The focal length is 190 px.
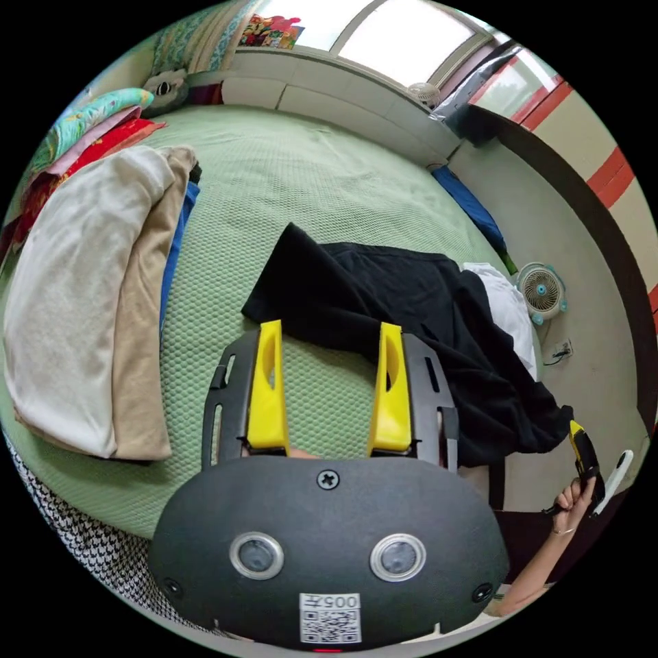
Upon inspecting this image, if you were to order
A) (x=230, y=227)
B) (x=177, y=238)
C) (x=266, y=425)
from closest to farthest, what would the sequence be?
(x=266, y=425)
(x=177, y=238)
(x=230, y=227)

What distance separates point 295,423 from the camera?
0.178 m

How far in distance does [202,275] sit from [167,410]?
0.148m

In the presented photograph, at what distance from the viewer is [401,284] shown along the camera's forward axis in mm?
317

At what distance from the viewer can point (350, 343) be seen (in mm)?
221

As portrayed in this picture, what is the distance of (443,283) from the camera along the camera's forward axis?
0.356m

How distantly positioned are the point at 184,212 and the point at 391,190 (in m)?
0.583

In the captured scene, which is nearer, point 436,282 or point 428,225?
point 436,282

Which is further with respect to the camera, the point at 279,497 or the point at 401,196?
the point at 401,196

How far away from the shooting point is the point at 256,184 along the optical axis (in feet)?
0.893

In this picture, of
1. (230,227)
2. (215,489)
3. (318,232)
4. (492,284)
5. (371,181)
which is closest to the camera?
(215,489)

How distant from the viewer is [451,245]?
482 mm

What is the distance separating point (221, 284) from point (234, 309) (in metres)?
0.035

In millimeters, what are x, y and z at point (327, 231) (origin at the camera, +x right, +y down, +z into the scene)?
(-6, -166, 289)

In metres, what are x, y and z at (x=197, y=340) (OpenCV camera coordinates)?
(-0.134, 0.008, 0.167)

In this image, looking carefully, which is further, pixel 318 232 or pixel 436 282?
pixel 436 282

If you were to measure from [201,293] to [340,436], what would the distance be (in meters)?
0.216

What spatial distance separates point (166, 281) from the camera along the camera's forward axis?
0.457ft

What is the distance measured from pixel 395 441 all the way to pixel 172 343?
0.682ft

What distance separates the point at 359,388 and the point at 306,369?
65mm

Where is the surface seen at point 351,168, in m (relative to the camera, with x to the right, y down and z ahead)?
(0.062, -0.510, 0.467)

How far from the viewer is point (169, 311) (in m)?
0.160

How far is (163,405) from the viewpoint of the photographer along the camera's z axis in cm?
13.8
